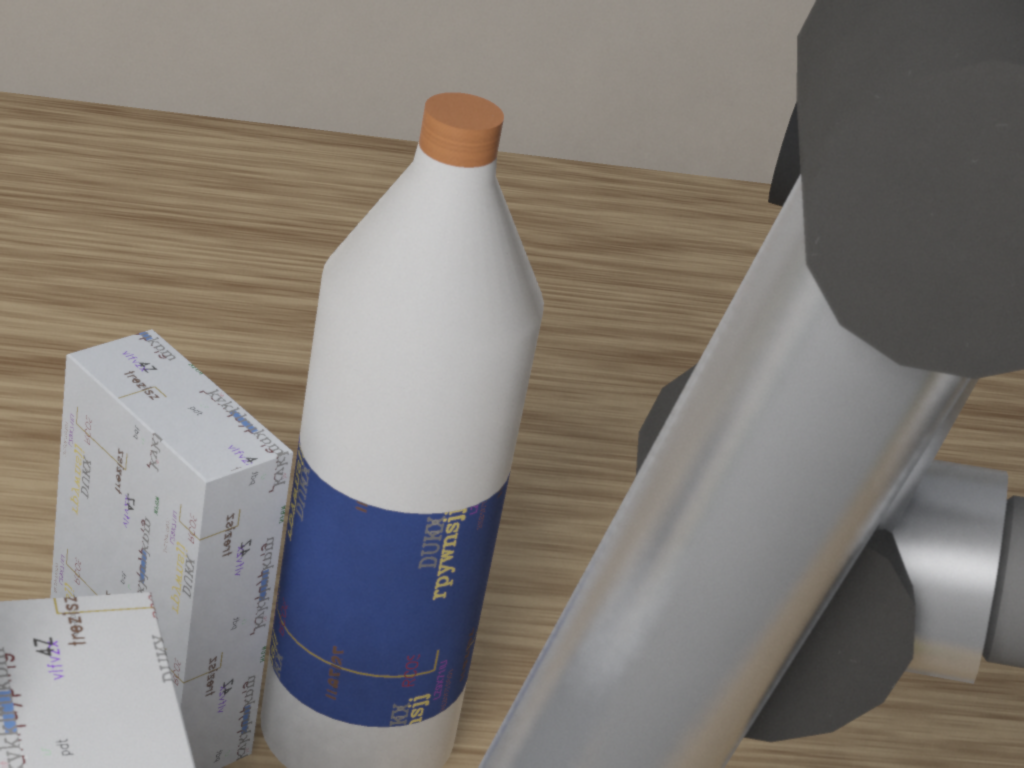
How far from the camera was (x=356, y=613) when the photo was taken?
2.927 feet

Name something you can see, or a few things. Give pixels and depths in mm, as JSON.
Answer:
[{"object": "box", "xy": [175, 523], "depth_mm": 866}]

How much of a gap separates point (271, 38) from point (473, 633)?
0.601m

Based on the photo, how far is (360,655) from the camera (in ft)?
2.964

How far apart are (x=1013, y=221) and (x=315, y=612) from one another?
44.7cm

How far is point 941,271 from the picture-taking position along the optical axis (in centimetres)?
53.6

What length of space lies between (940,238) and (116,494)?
1.505 feet

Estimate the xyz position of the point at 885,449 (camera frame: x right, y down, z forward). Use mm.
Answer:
(101, 18, 587)

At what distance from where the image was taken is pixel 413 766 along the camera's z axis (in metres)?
0.948

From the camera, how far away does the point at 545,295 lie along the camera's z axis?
52.13 inches

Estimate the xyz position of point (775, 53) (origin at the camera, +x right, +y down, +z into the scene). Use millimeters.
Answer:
(175, -219, 1444)

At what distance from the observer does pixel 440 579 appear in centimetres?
88.7

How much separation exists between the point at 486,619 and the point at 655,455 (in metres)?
0.446

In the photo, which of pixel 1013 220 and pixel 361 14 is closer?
pixel 1013 220

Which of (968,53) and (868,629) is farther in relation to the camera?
(868,629)

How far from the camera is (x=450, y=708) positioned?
0.946 m

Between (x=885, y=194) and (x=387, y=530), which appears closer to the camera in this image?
(x=885, y=194)

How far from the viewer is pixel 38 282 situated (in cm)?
124.2
